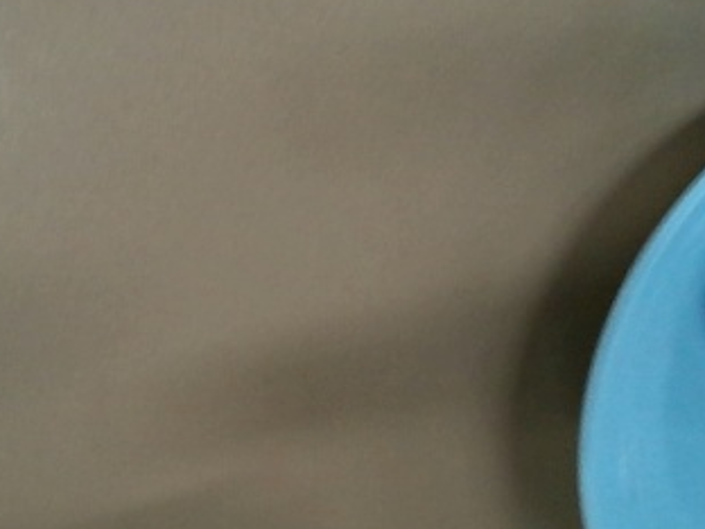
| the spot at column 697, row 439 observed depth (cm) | 24.3 |
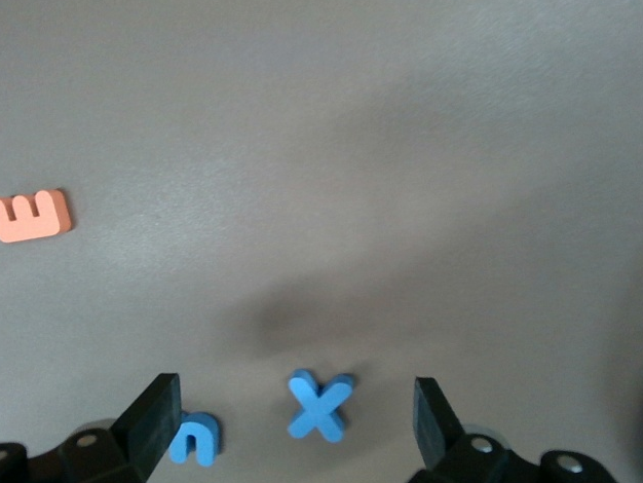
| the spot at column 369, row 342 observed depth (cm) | 18.7 |
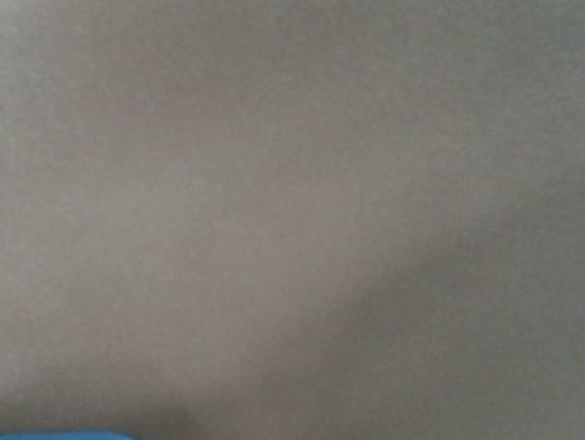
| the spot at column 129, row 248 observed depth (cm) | 13.6 |
